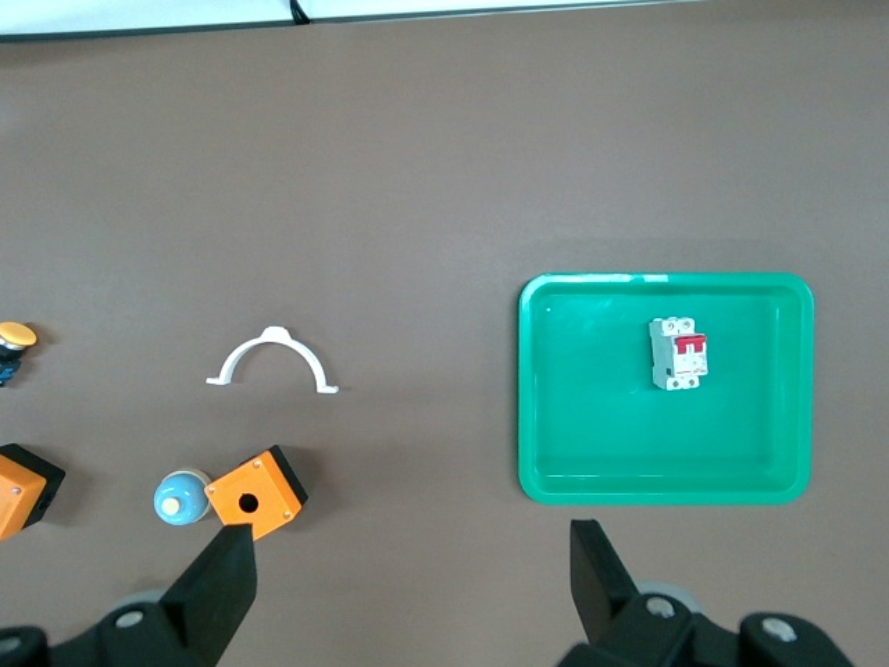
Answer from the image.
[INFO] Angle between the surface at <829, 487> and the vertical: 90 degrees
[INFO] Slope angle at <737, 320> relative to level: 1 degree
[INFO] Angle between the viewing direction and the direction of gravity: 2 degrees
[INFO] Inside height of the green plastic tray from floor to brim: 2.8 cm
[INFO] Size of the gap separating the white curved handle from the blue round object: 10.5 cm
